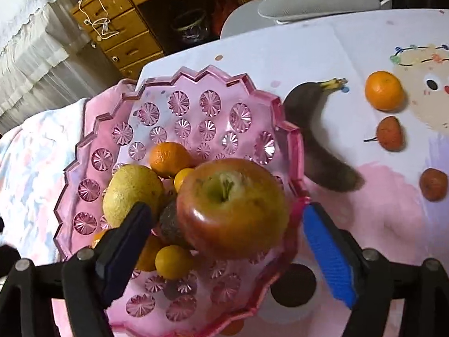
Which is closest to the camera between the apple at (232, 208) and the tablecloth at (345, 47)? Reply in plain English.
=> Between the apple at (232, 208) and the tablecloth at (345, 47), the lens is nearest to the apple.
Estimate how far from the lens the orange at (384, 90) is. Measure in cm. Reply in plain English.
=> The distance from the camera to the orange at (384, 90) is 21.1cm.
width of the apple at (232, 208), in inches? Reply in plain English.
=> The apple at (232, 208) has a width of 2.6in.
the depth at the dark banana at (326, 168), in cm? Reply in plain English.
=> The dark banana at (326, 168) is at a depth of 20.4cm.
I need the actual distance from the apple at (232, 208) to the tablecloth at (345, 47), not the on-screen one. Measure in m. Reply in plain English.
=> The segment joining the apple at (232, 208) and the tablecloth at (345, 47) has a length of 0.294m.
